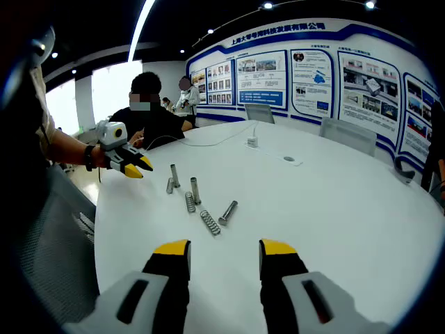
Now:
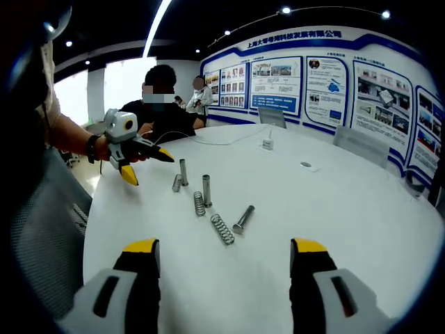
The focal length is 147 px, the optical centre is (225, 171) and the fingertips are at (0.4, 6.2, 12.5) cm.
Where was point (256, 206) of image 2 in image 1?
[239, 201]
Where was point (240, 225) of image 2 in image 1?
[225, 218]
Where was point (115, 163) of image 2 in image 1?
[116, 165]
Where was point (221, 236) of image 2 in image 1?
[209, 228]
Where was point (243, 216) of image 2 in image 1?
[228, 210]
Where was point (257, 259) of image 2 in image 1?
[240, 246]
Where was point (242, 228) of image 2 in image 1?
[226, 220]
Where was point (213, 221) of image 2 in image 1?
[202, 216]
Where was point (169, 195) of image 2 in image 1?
[164, 196]
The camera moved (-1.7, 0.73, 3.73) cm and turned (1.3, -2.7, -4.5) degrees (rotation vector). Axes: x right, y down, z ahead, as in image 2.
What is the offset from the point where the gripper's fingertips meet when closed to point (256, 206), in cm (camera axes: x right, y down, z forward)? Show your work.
Same point in image 1: (239, 201)
Lens distortion: too large to triangulate
Depth ≈ 25.2 cm
Right of the camera ≈ 5.6 cm
Down from the camera ≈ 6.3 cm
Offset = (right, down, depth) - fingertips = (5.6, 6.3, 25.2) - (0.4, 6.2, 12.5) = (5.2, 0.1, 12.7) cm
Would the fingertips close on that exact spot? no
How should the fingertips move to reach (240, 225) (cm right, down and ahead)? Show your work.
Same point in image 1: (225, 218)
Lens distortion: too large to triangulate
Depth ≈ 19.7 cm
Right of the camera ≈ 2.2 cm
Down from the camera ≈ 7.6 cm
Offset = (right, down, depth) - fingertips = (2.2, 7.6, 19.7) - (0.4, 6.2, 12.5) = (1.8, 1.4, 7.2) cm
Would the fingertips close on that exact spot? no
